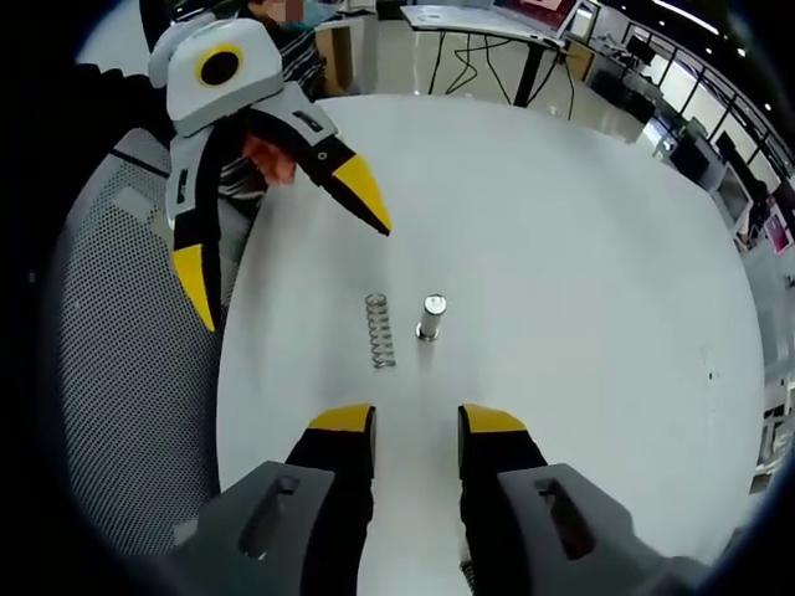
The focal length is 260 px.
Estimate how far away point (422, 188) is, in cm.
24.9
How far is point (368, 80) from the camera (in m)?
1.71
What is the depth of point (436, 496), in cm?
14.0
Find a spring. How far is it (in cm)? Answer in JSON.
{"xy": [381, 348], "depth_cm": 18.3}
